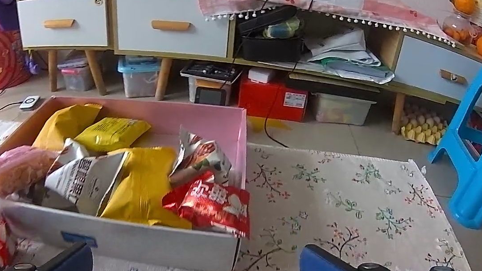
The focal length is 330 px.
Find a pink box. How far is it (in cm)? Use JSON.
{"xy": [157, 245], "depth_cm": 24.0}
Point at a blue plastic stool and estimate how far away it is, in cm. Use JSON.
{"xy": [481, 193], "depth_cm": 66.8}
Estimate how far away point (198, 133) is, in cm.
39.7
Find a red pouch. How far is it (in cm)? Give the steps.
Pixel: (211, 205)
Edge pixels: (200, 228), (223, 185)
Apparent span = sqrt((223 - 200)^2 + (228 - 185)^2) = 49 px
Actual span: about 3.6 cm
Distance = focal length * actual span / apparent span = 330 * 3.6 / 49 = 24.2 cm
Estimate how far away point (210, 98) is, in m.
0.915
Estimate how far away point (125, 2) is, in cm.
92.6
